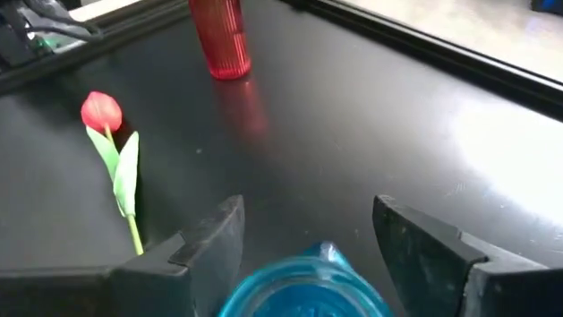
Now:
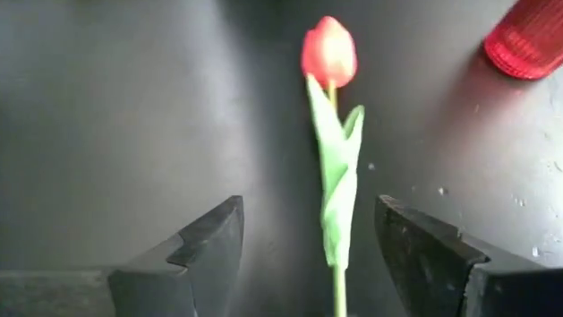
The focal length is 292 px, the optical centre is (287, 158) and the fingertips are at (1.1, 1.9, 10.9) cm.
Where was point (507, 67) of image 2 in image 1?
[228, 76]
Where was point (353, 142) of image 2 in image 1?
[130, 155]
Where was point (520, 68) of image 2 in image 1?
[235, 73]
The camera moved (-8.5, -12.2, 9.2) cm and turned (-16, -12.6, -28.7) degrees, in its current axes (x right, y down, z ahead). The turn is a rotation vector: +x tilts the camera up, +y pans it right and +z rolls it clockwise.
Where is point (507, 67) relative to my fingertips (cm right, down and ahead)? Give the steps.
In image 1: (228, 76)
Lens distortion: small
Corrected for the turn = (228, 76) rotated by (16, 12.6, 28.7) degrees = (362, -23)
Shift in x = 362 - 507 = -145 px
Pixels from centre = 362 - 287 = 75 px
Depth = (focal length * move right - pixels from centre * move ahead) / shift = (292 * (-8.5) - 75 * 9.2) / (-145) = (-2482 - 690) / (-145) = -3172 / (-145) = 21.9 cm
Right of the camera ~ 16.7 cm
Down from the camera ~ -6.9 cm
Offset = (right, down, depth) - fingertips = (16.7, -6.9, 21.9) - (1.1, 1.9, 10.9) = (15.6, -8.8, 11.0) cm
Between the fingers? no
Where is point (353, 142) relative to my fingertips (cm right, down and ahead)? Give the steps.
In image 1: (130, 155)
Lens distortion: small
Corrected for the turn = (130, 155) rotated by (16, 12.6, 28.7) degrees = (235, 18)
Shift in y = 18 - 142 = -124 px
Pixels from centre = 18 - 158 = -140 px
Depth = (focal length * move down - pixels from centre * move ahead) / shift = (292 * (-12.2) - (-140) * 9.2) / (-124) = (-3562.4 - (-1288)) / (-124) = -2274.4 / (-124) = 18.3 cm
Right of the camera = (x - centre x) * depth / focal length = (353 - 287) * 18.3 / 292 = 4.1 cm
Down from the camera = (y - centre y) * depth / focal length = (142 - 158) * 18.3 / 292 = -1.0 cm
Offset = (right, down, depth) - fingertips = (4.1, -1.0, 18.3) - (1.1, 1.9, 10.9) = (3.0, -2.9, 7.4) cm
Between the fingers? no
